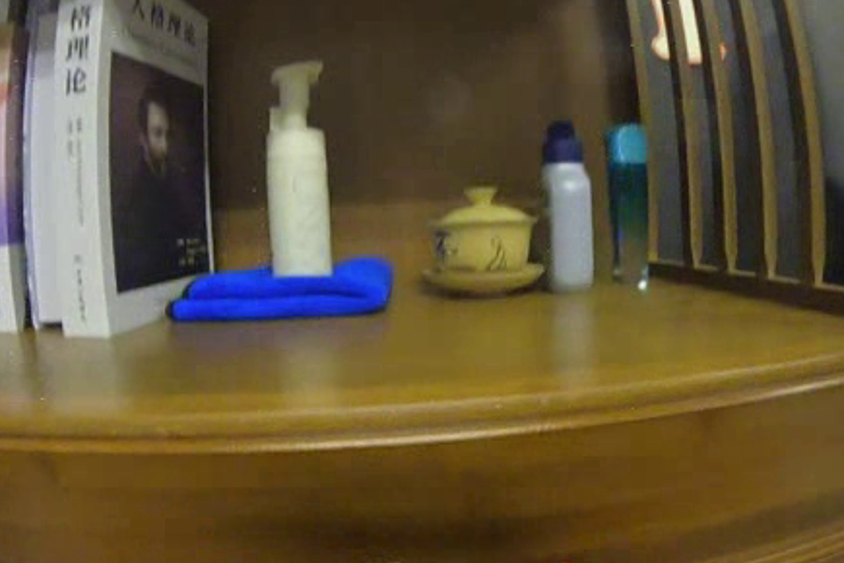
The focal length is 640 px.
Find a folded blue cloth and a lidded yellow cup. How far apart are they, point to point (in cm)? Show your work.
Folded blue cloth: at (282, 290), depth ≈ 38.2 cm
Lidded yellow cup: at (482, 241), depth ≈ 41.8 cm
Gap in the image plane ≈ 13.2 cm
Depth gap = 41.8 - 38.2 = 3.6 cm
Straight-line distance = √(gap in the image plane² + depth gap²) = √(13.2² + 3.6²) = 13.7 cm
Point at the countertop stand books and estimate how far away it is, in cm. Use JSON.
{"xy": [109, 152], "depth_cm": 33.7}
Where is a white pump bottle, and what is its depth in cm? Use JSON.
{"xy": [301, 175], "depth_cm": 42.5}
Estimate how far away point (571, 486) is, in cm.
19.5
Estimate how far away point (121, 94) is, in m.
0.34
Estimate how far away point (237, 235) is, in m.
0.52
